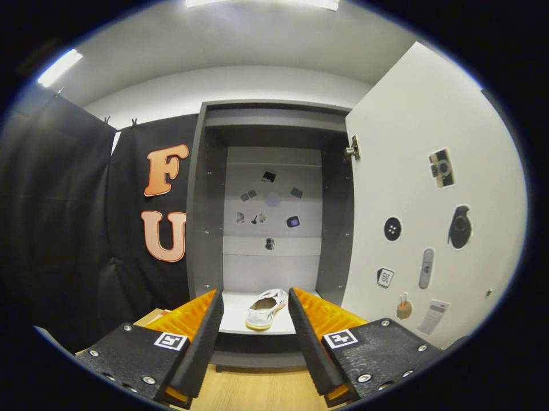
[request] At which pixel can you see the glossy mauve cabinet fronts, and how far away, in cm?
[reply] No glossy mauve cabinet fronts visible
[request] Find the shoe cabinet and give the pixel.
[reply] [269, 188]
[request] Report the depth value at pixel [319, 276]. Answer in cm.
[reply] 60
